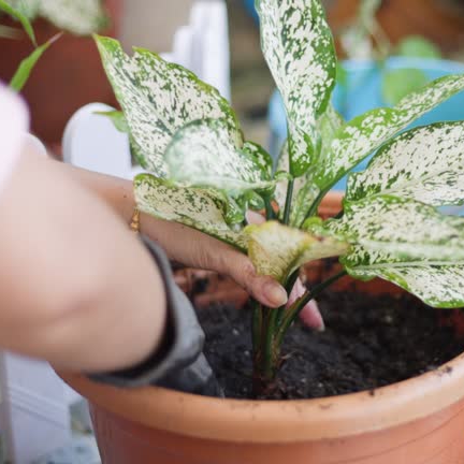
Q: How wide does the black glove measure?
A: About 0.084 metres across.
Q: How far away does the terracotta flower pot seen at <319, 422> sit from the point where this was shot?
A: About 0.810 metres.
